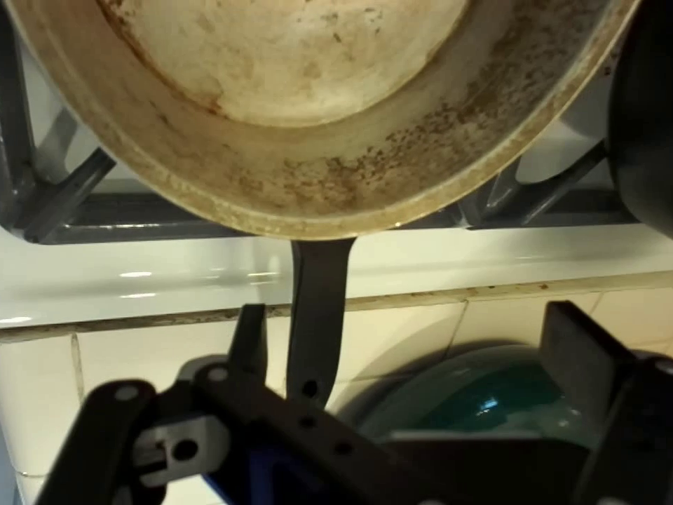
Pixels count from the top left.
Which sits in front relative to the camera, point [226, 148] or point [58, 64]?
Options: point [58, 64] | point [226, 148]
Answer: point [58, 64]
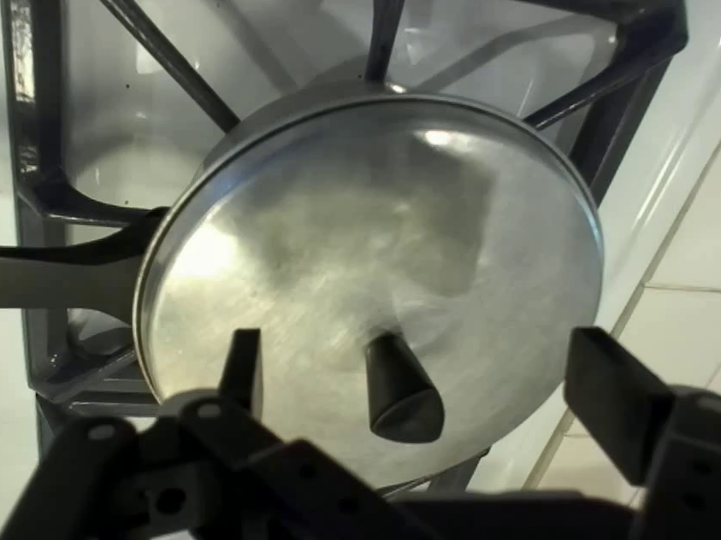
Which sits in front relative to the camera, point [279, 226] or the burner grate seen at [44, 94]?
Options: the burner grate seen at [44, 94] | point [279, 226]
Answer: point [279, 226]
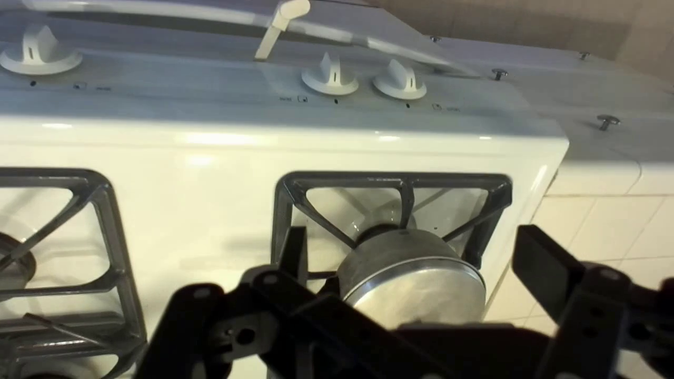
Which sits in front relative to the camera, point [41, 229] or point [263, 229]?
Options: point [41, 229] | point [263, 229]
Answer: point [41, 229]
